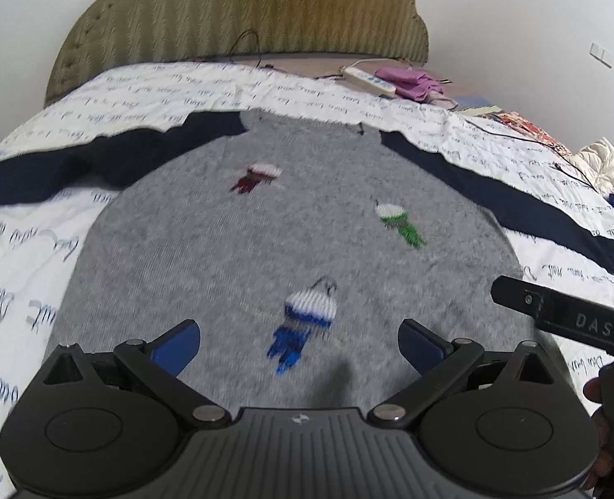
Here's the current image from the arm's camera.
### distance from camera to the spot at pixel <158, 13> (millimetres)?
approx. 601 mm

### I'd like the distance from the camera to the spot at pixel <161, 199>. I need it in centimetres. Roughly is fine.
approx. 25 cm

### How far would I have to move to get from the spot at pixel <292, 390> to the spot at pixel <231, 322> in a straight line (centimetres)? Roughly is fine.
approx. 6 cm

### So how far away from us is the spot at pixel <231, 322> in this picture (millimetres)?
approx. 188 mm

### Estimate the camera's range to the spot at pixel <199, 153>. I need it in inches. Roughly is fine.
approx. 12 in

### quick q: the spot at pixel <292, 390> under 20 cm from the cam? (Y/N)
Y

